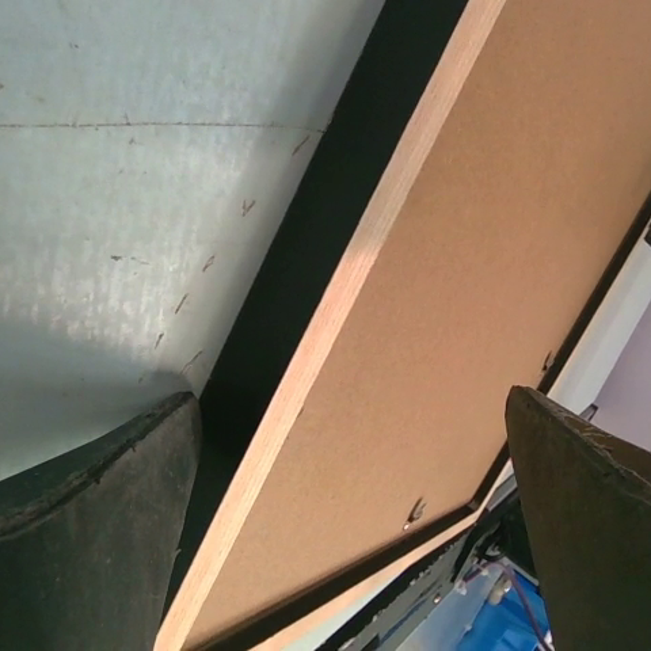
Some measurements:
### Which direction, left or right, aligns the end effector with the plain brown backing board located at (544, 166)?
Options: right | left
right

### Project the fingertip-to-plain brown backing board located at (544, 166) vector onto the approach axis: how long is it?
Options: 7.3 centimeters | 19.4 centimeters | 11.9 centimeters
11.9 centimeters

